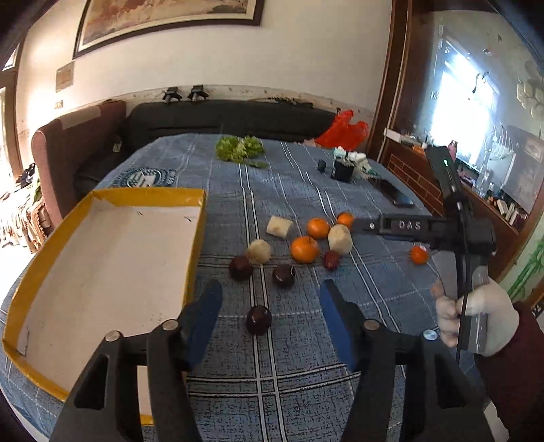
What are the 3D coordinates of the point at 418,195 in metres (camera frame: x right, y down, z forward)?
(0.873, -0.197, 1.003)

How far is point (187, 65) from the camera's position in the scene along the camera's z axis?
1.222 metres

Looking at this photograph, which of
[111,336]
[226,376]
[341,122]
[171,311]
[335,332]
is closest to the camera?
[111,336]

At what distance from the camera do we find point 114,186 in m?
0.352

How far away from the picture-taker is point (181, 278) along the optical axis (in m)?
0.221

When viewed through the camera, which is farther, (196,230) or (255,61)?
(255,61)

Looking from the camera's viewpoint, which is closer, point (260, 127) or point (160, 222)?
point (160, 222)

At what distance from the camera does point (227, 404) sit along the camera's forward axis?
0.404 ft

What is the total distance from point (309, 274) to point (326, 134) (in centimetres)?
122.7

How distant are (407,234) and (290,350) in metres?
0.155

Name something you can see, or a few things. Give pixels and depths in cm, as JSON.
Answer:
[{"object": "sofa", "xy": [221, 119], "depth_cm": 135.2}, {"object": "yellow-rimmed empty box", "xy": [102, 258], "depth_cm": 21.2}, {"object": "black cup", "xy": [342, 170], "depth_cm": 50.6}, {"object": "phone", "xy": [394, 194], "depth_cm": 49.5}, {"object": "blue checked tablecloth", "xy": [299, 340], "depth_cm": 18.6}, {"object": "red bag", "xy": [343, 131], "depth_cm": 114.2}]

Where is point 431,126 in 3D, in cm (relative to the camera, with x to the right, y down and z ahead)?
(127.0, -80.6, 113.7)

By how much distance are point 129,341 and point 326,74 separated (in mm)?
1997

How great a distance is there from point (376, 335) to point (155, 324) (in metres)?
0.193

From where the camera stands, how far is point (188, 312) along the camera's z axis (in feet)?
0.274

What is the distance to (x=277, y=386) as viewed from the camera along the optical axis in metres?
0.144

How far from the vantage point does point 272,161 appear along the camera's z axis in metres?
0.581

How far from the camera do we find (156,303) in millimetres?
187
